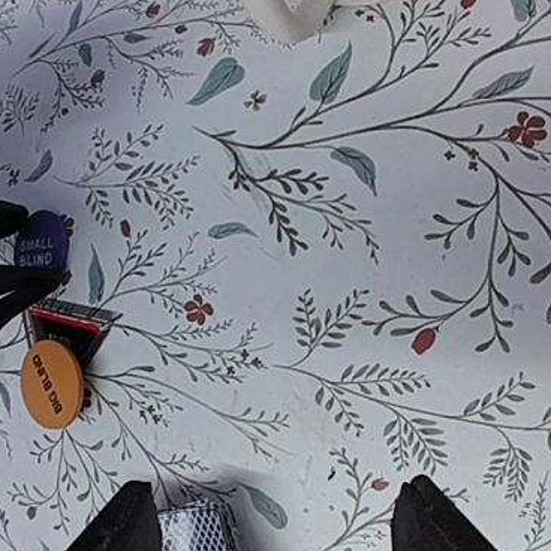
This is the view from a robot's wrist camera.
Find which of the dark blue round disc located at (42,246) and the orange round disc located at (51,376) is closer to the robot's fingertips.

the orange round disc

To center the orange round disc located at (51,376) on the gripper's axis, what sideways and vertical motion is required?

4.5 inches to the left, 3.2 inches down

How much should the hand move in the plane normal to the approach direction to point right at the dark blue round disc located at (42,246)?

5.2 inches to the left, 1.3 inches down

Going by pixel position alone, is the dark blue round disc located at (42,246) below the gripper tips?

no

